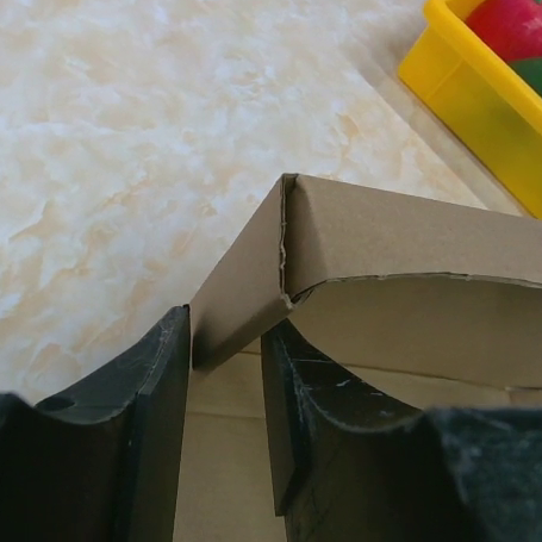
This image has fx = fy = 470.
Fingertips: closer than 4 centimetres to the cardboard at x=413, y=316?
No.

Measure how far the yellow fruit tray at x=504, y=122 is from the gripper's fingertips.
Straight-line range from the fingertips to the yellow fruit tray: 28.2 centimetres.

